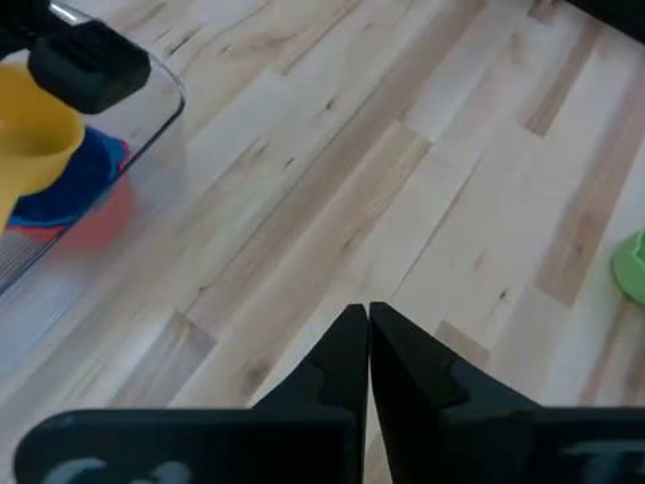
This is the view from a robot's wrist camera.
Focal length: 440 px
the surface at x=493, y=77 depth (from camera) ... 0.463 meters.
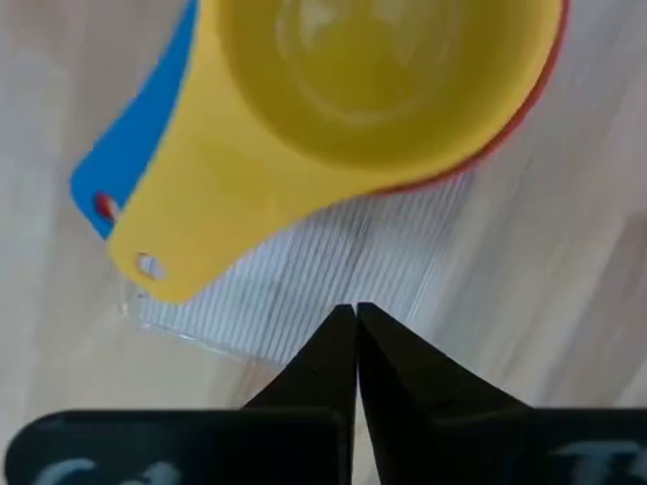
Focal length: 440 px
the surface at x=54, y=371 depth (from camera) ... 0.206 meters.
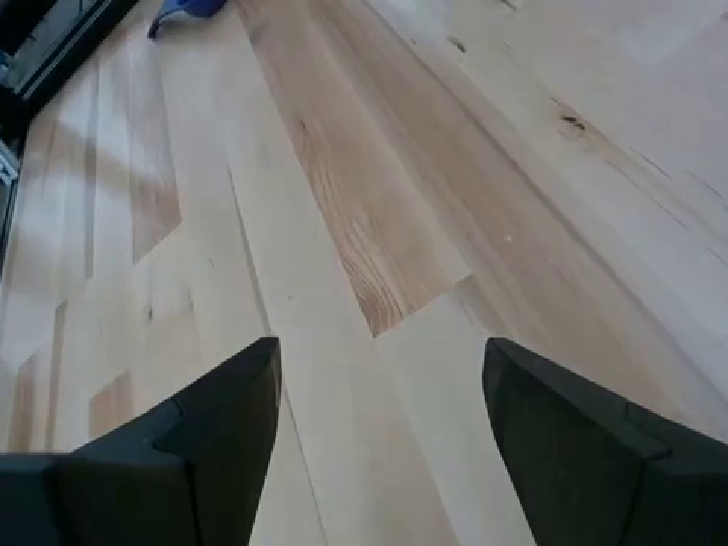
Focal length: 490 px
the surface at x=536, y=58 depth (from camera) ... 0.203 meters.
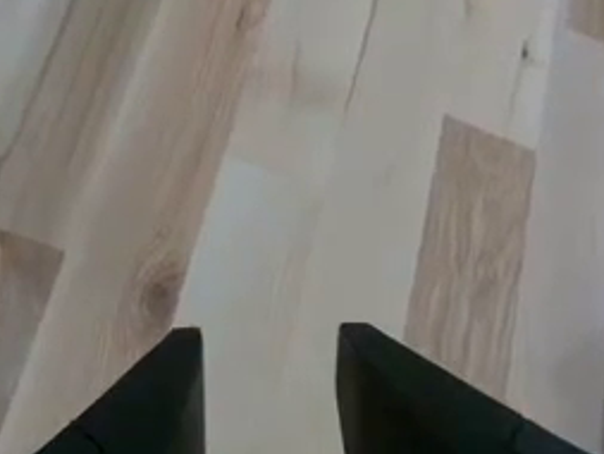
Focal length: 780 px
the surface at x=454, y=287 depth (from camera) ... 0.325 meters.
